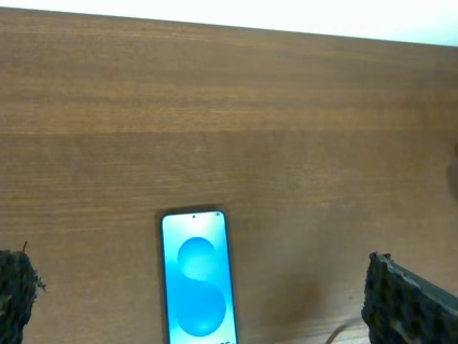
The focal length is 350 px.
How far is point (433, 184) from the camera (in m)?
0.520
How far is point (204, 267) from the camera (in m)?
0.386
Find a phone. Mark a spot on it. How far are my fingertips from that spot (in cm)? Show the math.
Where the fingertips would meet: pixel (202, 274), depth ≈ 9.5 cm
Phone: pixel (199, 300), depth ≈ 37.7 cm
Ahead = object depth - fingertip depth = 37.7 - 9.5 = 28.2 cm
Right of the fingertips ≈ -0.6 cm
Down from the fingertips ≈ 12.8 cm
Straight-line distance = √(ahead² + right² + down²) = √(28.2² + (-0.6)² + 12.8²) = 31.0 cm
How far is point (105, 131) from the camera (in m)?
0.399
